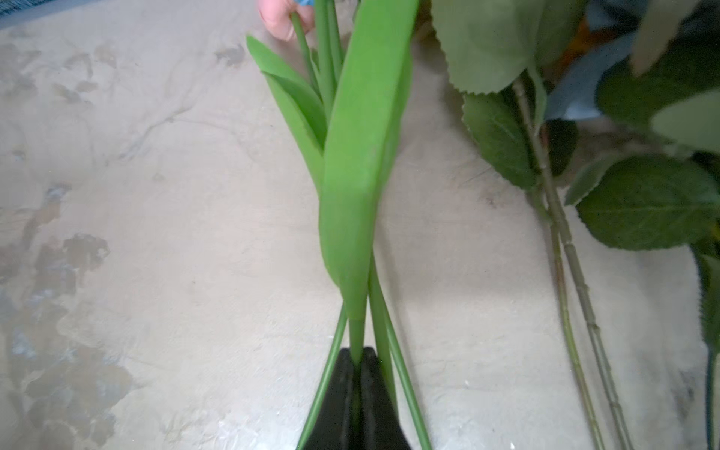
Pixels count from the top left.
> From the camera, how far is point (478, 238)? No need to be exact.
14 centimetres
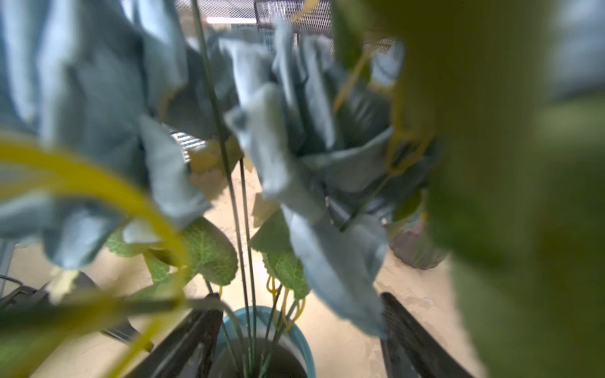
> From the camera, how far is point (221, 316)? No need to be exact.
10 centimetres
